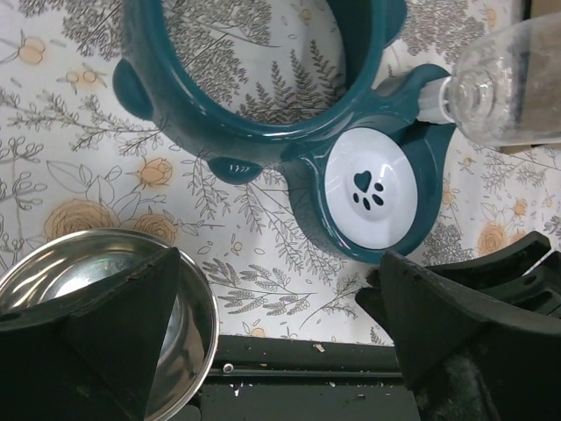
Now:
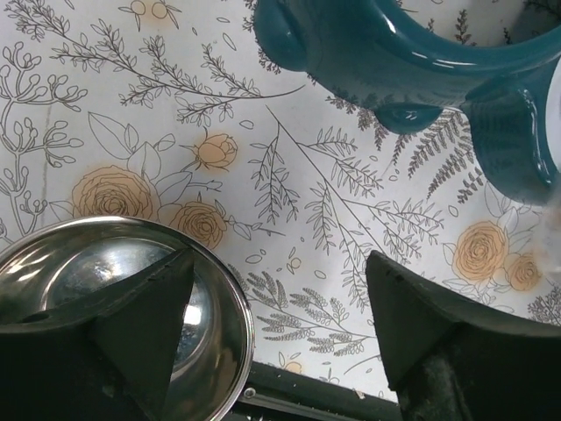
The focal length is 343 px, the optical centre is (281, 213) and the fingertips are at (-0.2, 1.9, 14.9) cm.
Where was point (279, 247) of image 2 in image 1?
[221, 236]
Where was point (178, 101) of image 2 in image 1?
[117, 140]
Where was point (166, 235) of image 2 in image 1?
[136, 241]
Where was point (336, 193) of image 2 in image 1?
[255, 186]
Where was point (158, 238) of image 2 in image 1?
[124, 246]
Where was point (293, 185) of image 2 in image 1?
[221, 186]
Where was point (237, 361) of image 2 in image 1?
[207, 341]
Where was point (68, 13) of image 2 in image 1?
[17, 90]
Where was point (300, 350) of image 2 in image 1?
[259, 317]
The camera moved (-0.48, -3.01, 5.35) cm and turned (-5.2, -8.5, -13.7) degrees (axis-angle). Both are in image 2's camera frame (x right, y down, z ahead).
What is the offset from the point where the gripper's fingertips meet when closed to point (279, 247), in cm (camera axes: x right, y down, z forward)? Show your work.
In image 1: (221, 236)
Lens distortion: small
With the camera's turn undone = (221, 236) rotated by (5.2, 8.5, 13.7) degrees = (272, 196)
Disparity in y = 196 − 247 = -51 px
Pixels from centre = 196 − 213 = -17 px
Depth = (focal length × move down − pixels from centre × move ahead) / disparity = (343 × (-3.01) − (-17) × 5.35) / (-51) = (-1032.43 − (-90.95)) / (-51) = -941.48 / (-51) = 18.5 cm
Right of the camera = (x − centre x) × depth / focal length = (279 − 281) × 18.5 / 343 = -0.1 cm
Down from the camera = (y − centre y) × depth / focal length = (247 − 213) × 18.5 / 343 = 1.8 cm
From the fingertips = (right, down, depth) − fingertips = (-0.1, 1.8, 18.5) − (-0.2, 1.9, 14.9) = (0.1, -0.1, 3.6) cm
If I closed now, would that point be between the fingertips? no
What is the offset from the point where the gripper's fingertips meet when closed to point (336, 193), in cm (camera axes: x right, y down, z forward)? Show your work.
In image 1: (255, 186)
Lens distortion: small
With the camera's turn undone = (255, 186) rotated by (5.2, 8.5, 13.7) degrees = (317, 155)
Disparity in y = 155 − 193 = -38 px
Pixels from centre = 155 − 213 = -58 px
Depth = (focal length × move down − pixels from centre × move ahead) / disparity = (343 × (-3.01) − (-58) × 5.35) / (-38) = (-1032.43 − (-310.3)) / (-38) = -722.13 / (-38) = 19.0 cm
Right of the camera = (x − centre x) × depth / focal length = (336 − 281) × 19.0 / 343 = 3.0 cm
Down from the camera = (y − centre y) × depth / focal length = (193 − 213) × 19.0 / 343 = -1.1 cm
From the fingertips = (right, down, depth) − fingertips = (3.0, -1.1, 19.0) − (-0.2, 1.9, 14.9) = (3.2, -3.0, 4.1) cm
If I closed now, would that point be between the fingertips? no
